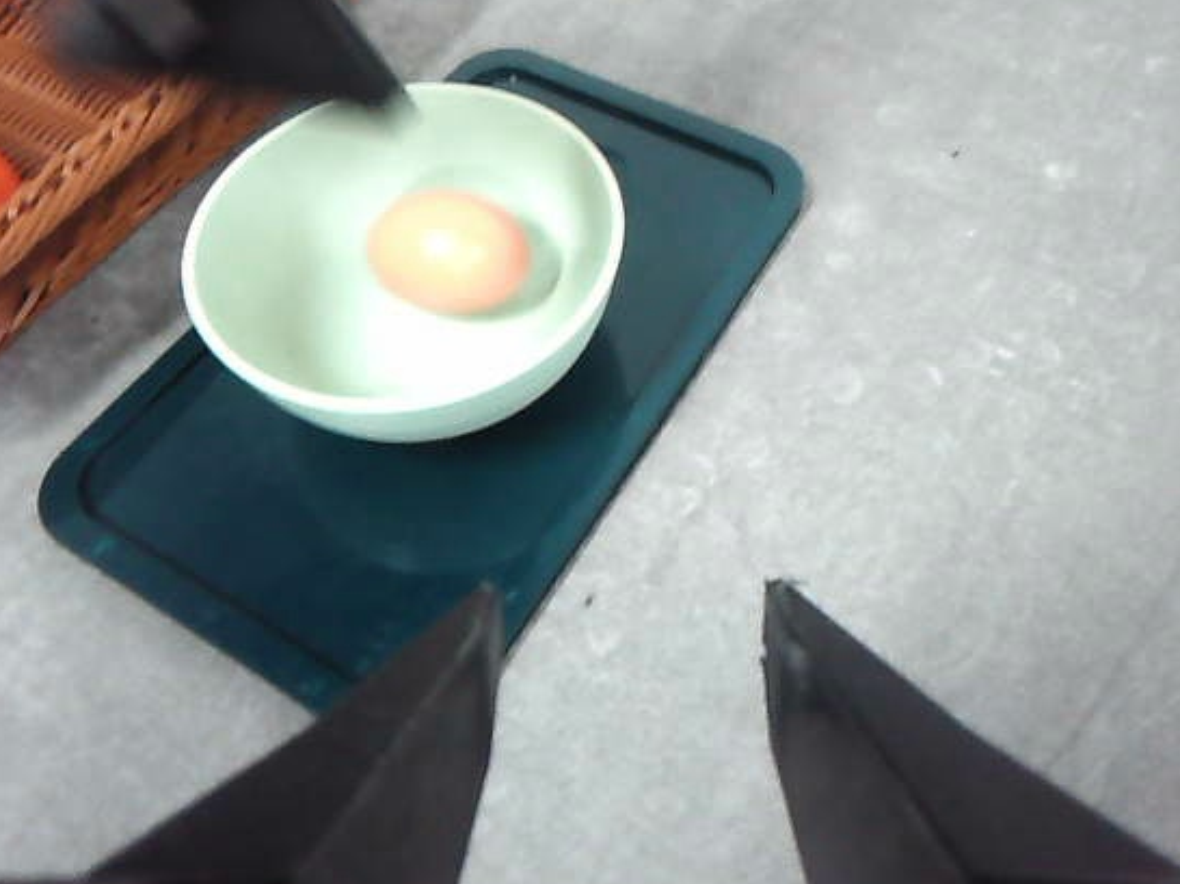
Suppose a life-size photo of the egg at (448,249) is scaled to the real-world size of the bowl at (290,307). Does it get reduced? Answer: no
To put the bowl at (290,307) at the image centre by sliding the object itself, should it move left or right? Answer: right
